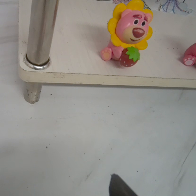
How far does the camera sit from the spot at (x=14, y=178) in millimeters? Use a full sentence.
The camera sees the spot at (x=14, y=178) at a depth of 149 mm.
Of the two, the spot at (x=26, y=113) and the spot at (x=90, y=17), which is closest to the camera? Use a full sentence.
The nearer to the camera, of the spot at (x=26, y=113) and the spot at (x=90, y=17), is the spot at (x=26, y=113).
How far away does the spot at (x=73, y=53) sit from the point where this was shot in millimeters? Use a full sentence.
The camera depth at the spot at (x=73, y=53) is 199 mm.
